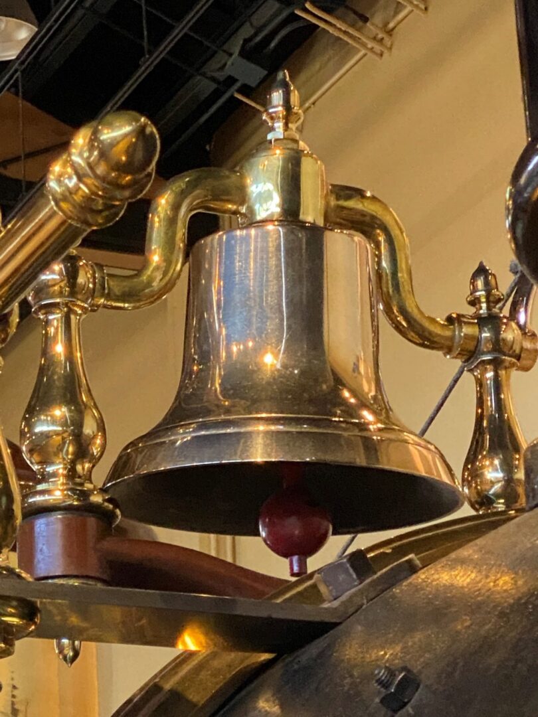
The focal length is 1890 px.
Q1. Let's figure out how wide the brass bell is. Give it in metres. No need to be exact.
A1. 0.3

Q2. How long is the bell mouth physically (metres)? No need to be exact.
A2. 0.4

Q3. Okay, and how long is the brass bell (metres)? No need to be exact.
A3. 0.5

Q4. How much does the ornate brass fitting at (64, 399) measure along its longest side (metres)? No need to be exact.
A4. 0.3

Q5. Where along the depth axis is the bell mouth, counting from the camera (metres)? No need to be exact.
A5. 2.2

